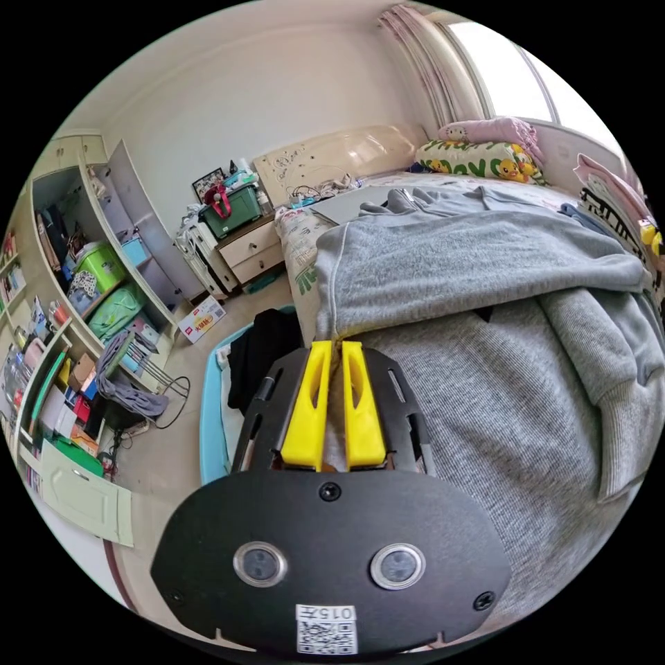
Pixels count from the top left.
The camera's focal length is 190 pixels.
[INFO] the point at (162, 308) camera distance: 230 cm
[INFO] the point at (162, 346) depth value: 238 cm
[INFO] the point at (185, 411) z-depth: 160 cm
[INFO] lens-to-point at (187, 424) distance: 148 cm
[INFO] nearer to lens (the point at (241, 316) / the point at (388, 206)): the point at (388, 206)
[INFO] the point at (192, 193) range from camera: 210 cm
[INFO] Euclidean distance the point at (162, 346) to the point at (187, 424): 174 cm
